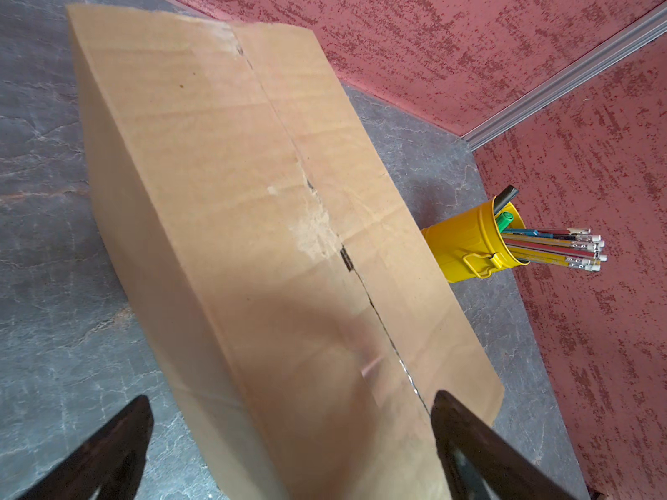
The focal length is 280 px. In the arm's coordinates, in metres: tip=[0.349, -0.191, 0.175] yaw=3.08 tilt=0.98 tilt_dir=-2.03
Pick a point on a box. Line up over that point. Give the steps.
Box: pixel (291, 297)
Where the gripper would land: (289, 411)
Offset right in the picture ≈ 0.000 m
Offset up in the picture ≈ 0.036 m
Picture right, in the arm's axes = (cos(yaw), sin(yaw)) = (cos(3.08), sin(3.08)) = (-0.998, 0.062)
Picture up, in the arm's axes = (-sin(yaw), cos(yaw)) = (-0.062, -0.998)
Move = offset right × picture right + offset up × picture up = 0.000 × (-0.998, 0.062) + 0.036 × (-0.062, -0.998) = (-0.002, -0.036) m
Target = tip + move = (0.349, -0.191) + (-0.002, -0.036) = (0.347, -0.227) m
Length of the move = √((-0.002)² + (-0.036)²) = 0.036 m
Lined up before moving (within 0.02 m)? 0.036 ≥ 0.02, so no
